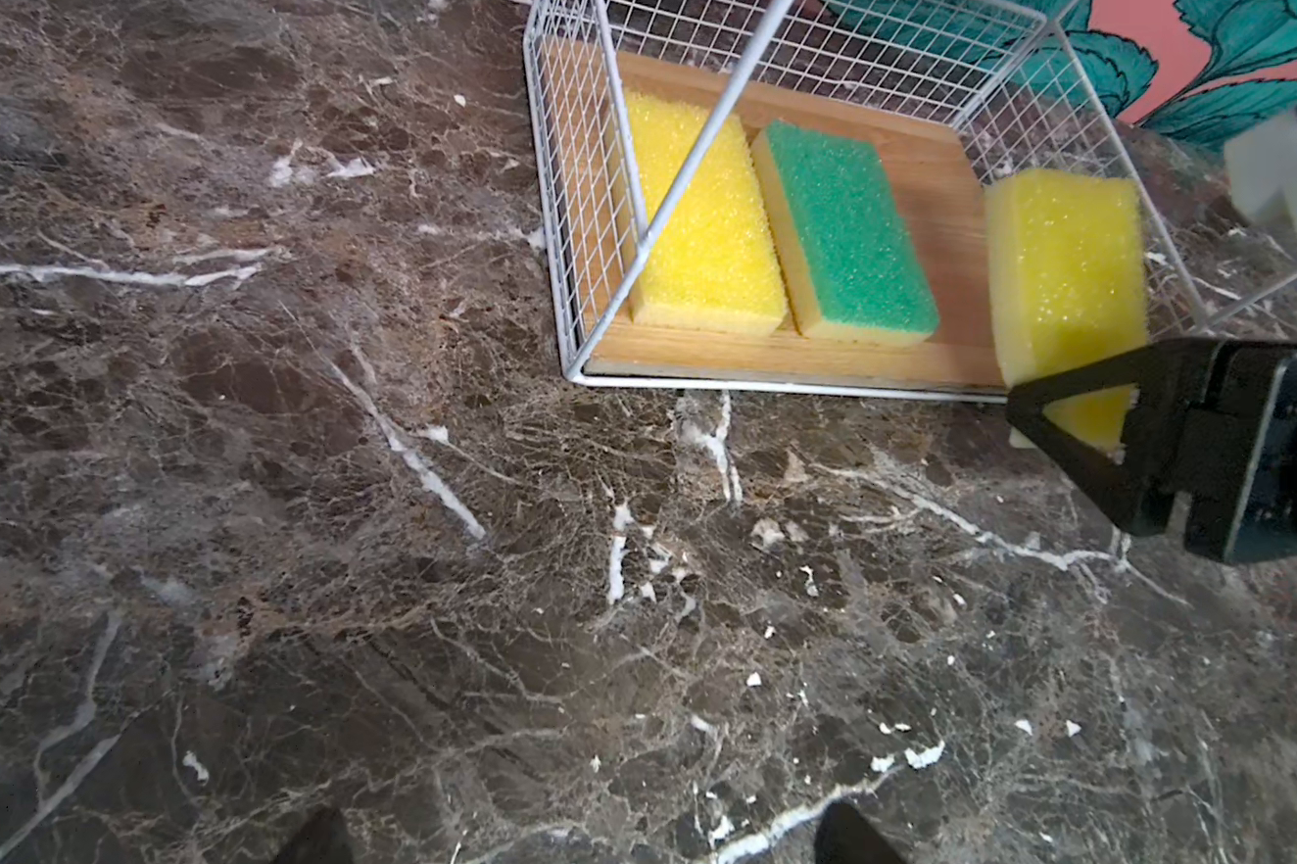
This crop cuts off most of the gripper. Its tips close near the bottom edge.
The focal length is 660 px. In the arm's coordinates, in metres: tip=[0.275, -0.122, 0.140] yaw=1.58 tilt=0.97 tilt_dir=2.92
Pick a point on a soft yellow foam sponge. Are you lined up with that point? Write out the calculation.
Soft yellow foam sponge: pixel (1063, 219)
Spot straight below the gripper: (437, 833)
Error right in the picture ≈ 0.243 m
Error up in the picture ≈ 0.223 m
Picture right, in the arm's axes = (cos(yaw), sin(yaw)) = (cos(1.58), sin(1.58)) = (-0.009, 1.000)
Picture up, in the arm's axes = (-sin(yaw), cos(yaw)) = (-1.000, -0.009)
Move = error right × picture right + error up × picture up = 0.243 × (-0.009, 1.000) + 0.223 × (-1.000, -0.009) = (-0.225, 0.241) m
Goal = tip + move = (0.275, -0.122) + (-0.225, 0.241) = (0.050, 0.119) m
Length of the move = √((-0.225)² + 0.241²) = 0.330 m
Lined up (within 0.02 m)? 0.330 ≥ 0.02, so no
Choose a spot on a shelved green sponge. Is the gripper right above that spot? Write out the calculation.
Shelved green sponge: pixel (847, 256)
Spot straight below the gripper: (437, 833)
Error right in the picture ≈ 0.174 m
Error up in the picture ≈ 0.232 m
Picture right, in the arm's axes = (cos(yaw), sin(yaw)) = (cos(1.58), sin(1.58)) = (-0.009, 1.000)
Picture up, in the arm's axes = (-sin(yaw), cos(yaw)) = (-1.000, -0.009)
Move = error right × picture right + error up × picture up = 0.174 × (-0.009, 1.000) + 0.232 × (-1.000, -0.009) = (-0.234, 0.172) m
Goal = tip + move = (0.275, -0.122) + (-0.234, 0.172) = (0.041, 0.050) m
Length of the move = √((-0.234)² + 0.172²) = 0.290 m
Lined up (within 0.02 m)? 0.290 ≥ 0.02, so no
